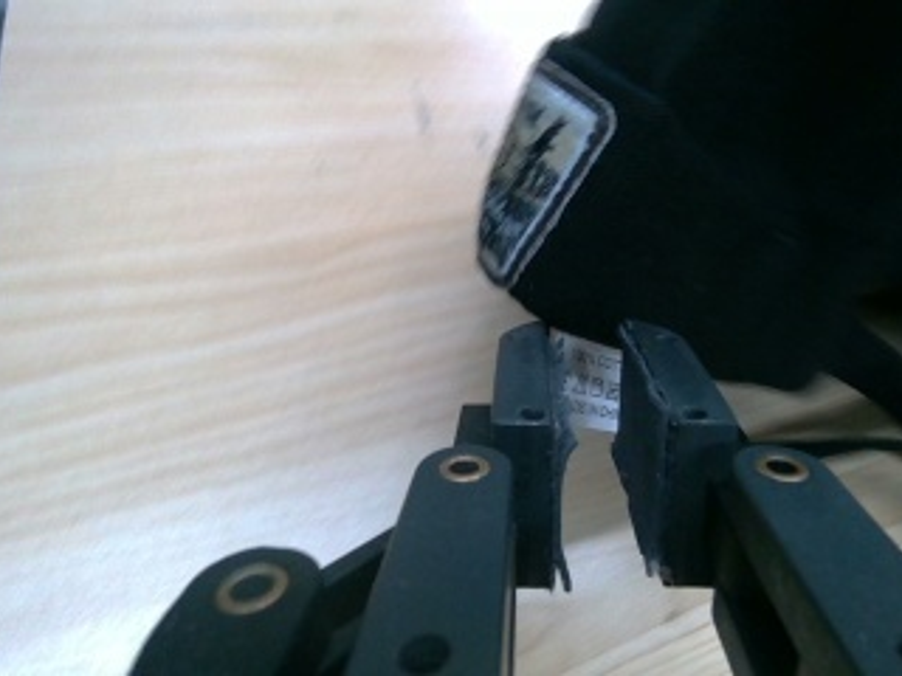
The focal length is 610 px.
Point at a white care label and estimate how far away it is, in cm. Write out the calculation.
Location: (587, 359)
Endpoints: (584, 342), (584, 426)
Span in pixels = 426 − 342 = 84 px
Physical span ≈ 1.7 cm
Depth = focal length × physical span ÷ span in pixels = 610 × 1.7 ÷ 84 = 12.3 cm
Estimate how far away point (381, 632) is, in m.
0.05
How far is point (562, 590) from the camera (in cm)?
15.8
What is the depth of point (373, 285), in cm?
19.9
